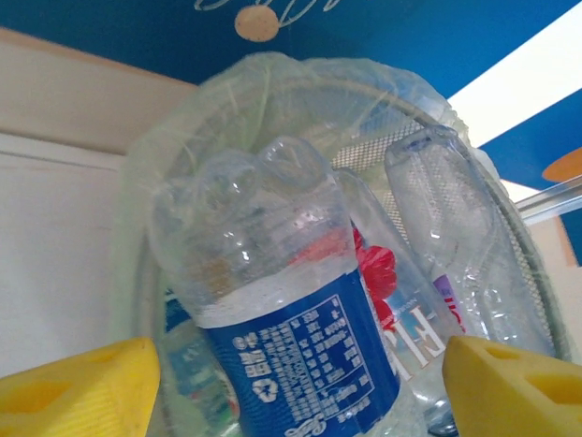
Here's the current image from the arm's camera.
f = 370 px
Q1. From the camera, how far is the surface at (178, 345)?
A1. I'd estimate 0.122 metres.

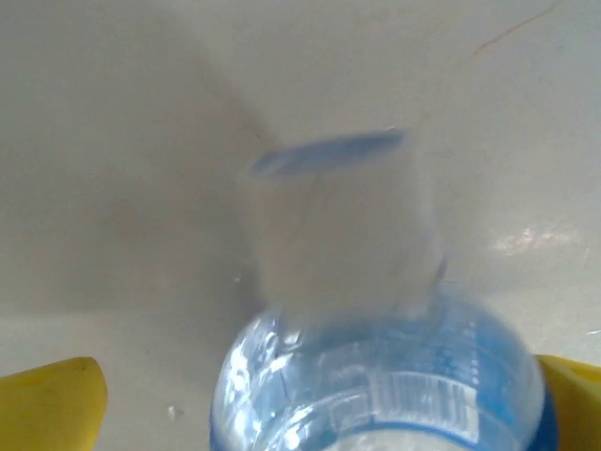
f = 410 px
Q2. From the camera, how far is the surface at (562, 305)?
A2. I'd estimate 0.113 metres.

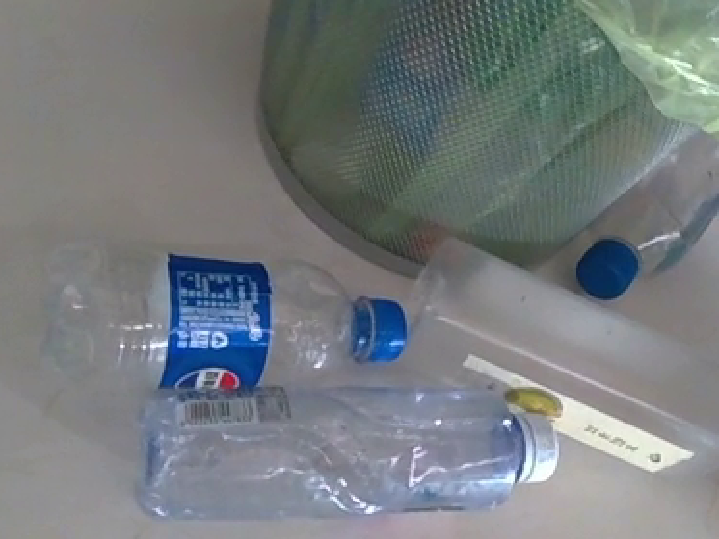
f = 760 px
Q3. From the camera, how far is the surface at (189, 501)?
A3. I'd estimate 0.281 metres.

